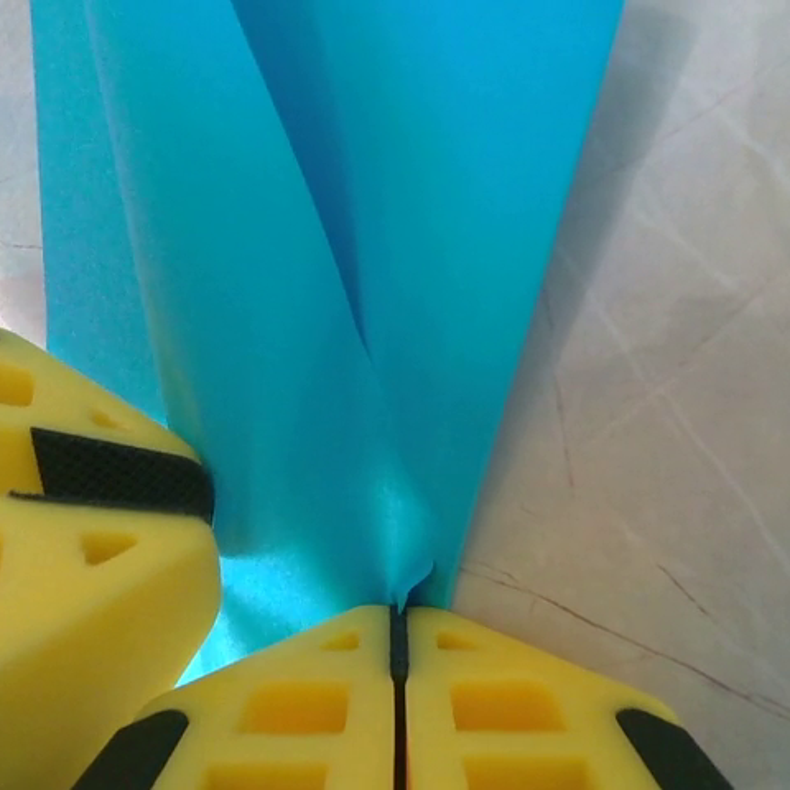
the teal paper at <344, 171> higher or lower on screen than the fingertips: higher
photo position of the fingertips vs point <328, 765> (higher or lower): higher
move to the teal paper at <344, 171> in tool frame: left by 0.3 inches, up by 2.5 inches and forward by 0.2 inches
